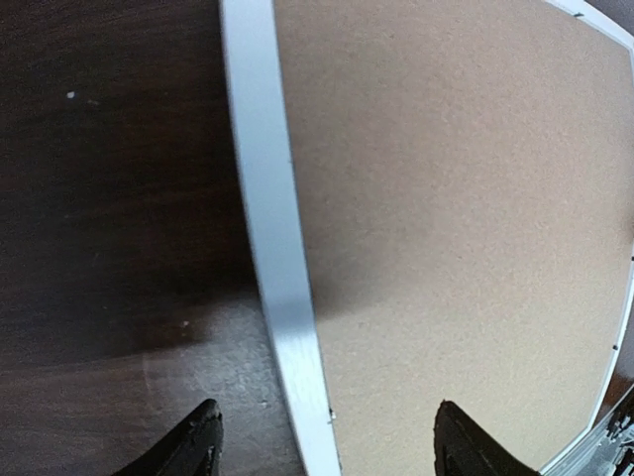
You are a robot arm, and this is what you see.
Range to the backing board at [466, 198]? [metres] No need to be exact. It's 0.13 metres away.
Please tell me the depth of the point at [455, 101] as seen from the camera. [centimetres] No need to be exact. 12 centimetres.
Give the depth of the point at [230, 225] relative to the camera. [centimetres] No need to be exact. It's roughly 11 centimetres from the lens.
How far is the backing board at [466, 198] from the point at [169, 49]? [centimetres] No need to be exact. 13 centimetres
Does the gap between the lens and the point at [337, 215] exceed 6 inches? nope
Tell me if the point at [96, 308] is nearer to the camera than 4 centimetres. nope
